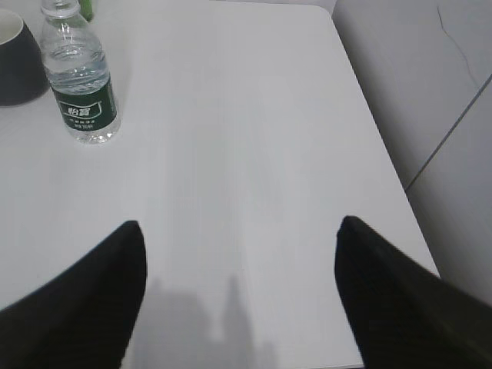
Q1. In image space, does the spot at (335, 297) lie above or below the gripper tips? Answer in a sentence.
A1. The spot at (335, 297) appears below the gripper tips in the shot.

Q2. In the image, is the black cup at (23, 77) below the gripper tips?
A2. No.

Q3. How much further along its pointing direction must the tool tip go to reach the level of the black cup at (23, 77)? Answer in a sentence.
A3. Looking down the gripper's axis, the fingertips are behind the black cup at (23, 77) by 32.4 cm.

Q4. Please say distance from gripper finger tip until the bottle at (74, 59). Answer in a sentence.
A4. From the fingertips, the distance to the bottle at (74, 59) comes to 29.3 cm.

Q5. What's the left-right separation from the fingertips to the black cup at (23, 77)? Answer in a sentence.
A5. The side offset from the fingertips to the black cup at (23, 77) works out to 23.3 cm to the left.

